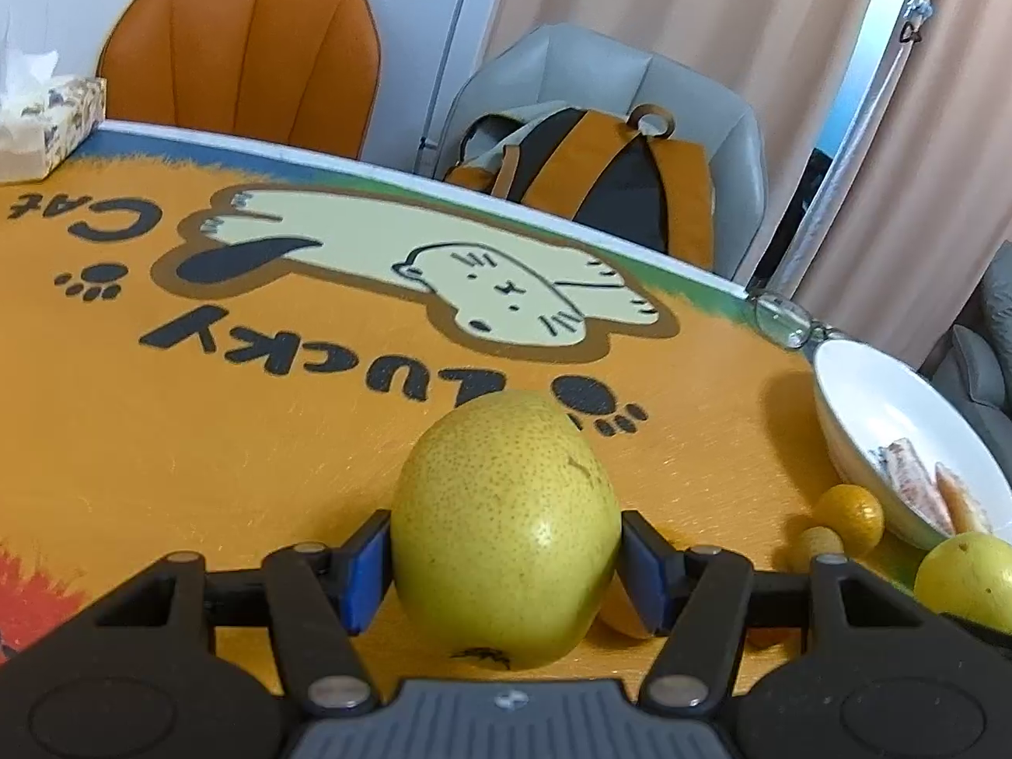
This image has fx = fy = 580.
Along the camera's depth axis, the yellow pear-shaped fruit at 504,531 relative to the white bowl at 870,401 is closer.
Horizontally in the image, the white bowl at 870,401 is, relative to the backpack at 585,166, to the right.
With the yellow pear-shaped fruit at 504,531 as the reference, the white bowl at 870,401 lies to the right in the picture.
the on-screen vertical direction for getting the yellow pear-shaped fruit at 504,531 to the white bowl at 870,401 is up
Sliding the backpack at 585,166 over to the white bowl at 870,401 would move it in the image in this vertical direction: down.
